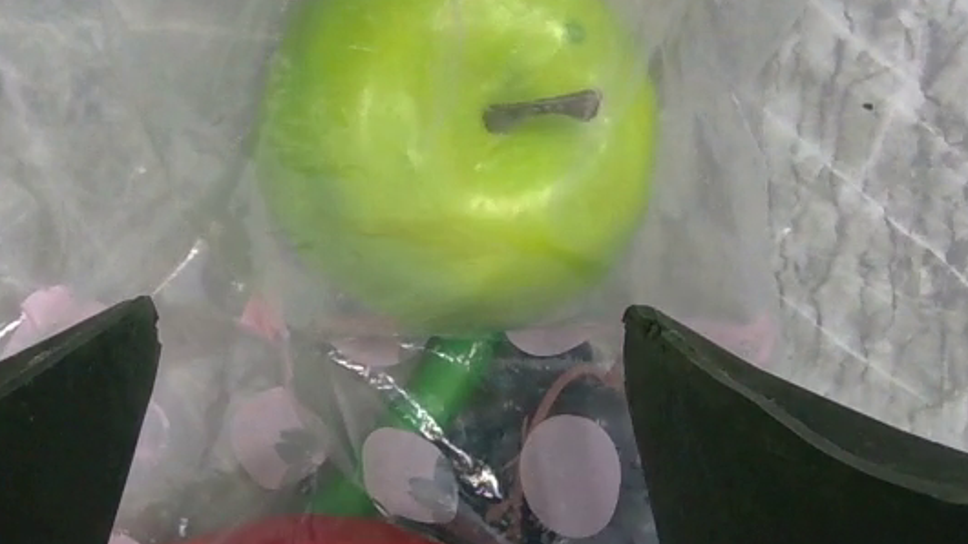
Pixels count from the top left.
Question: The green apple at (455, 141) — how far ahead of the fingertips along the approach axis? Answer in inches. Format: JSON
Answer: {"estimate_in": 0.8}

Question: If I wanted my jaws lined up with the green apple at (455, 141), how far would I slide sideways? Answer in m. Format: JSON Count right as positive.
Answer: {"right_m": 0.013}

